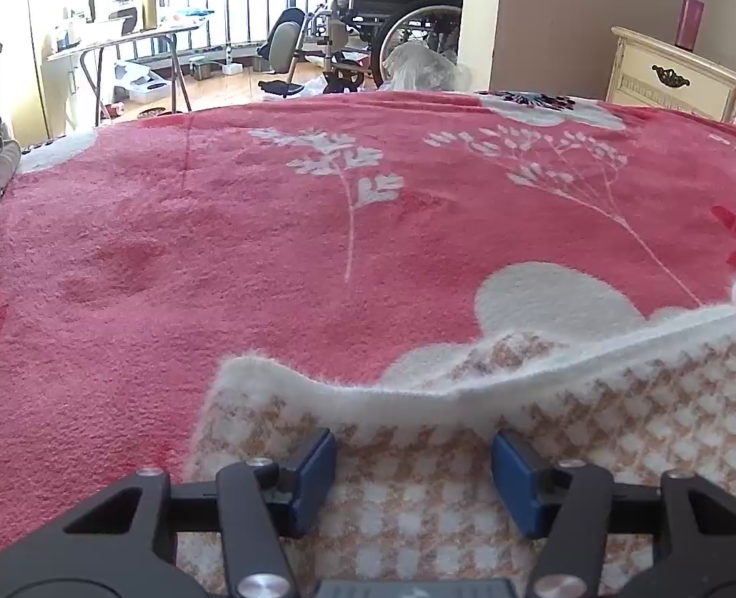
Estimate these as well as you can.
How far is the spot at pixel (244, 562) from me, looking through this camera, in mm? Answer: Around 66 mm.
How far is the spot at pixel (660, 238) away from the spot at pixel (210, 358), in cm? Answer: Around 31.8 cm.
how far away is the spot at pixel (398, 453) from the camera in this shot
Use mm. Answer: Around 141 mm.
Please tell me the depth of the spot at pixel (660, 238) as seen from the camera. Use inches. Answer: Around 13.0 in.
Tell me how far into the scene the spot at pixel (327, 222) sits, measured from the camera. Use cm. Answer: Around 32.5 cm.
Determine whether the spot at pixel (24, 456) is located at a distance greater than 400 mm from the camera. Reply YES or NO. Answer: NO.
